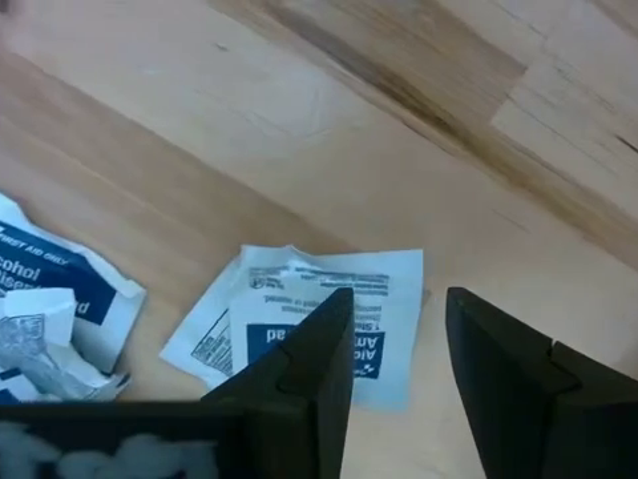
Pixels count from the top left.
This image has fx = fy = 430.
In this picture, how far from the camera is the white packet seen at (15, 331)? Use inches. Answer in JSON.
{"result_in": 4.4}
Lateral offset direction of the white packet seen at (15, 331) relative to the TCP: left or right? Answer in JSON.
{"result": "left"}
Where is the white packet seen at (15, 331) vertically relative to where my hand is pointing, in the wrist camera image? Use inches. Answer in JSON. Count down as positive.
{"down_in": 0.3}
